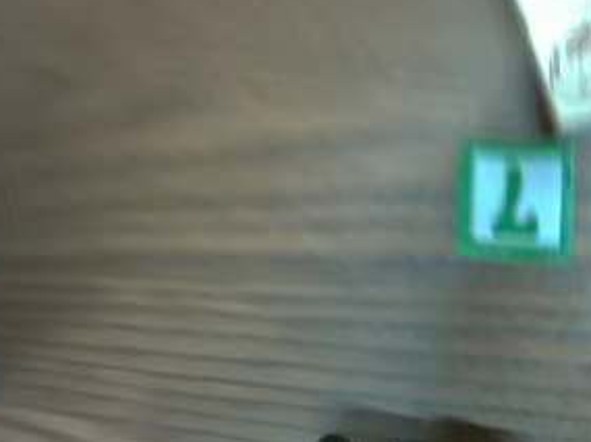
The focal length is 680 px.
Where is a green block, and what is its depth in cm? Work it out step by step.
Position in the image: (515, 181)
Edge pixels: (515, 144), (515, 260)
Span in pixels = 260 − 144 = 116 px
True span ≈ 2.9 cm
Depth = focal length × true span / span in pixels = 680 × 2.9 / 116 = 17.0 cm
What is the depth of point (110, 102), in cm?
23.0
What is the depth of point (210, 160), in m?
0.222
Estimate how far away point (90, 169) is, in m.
0.232
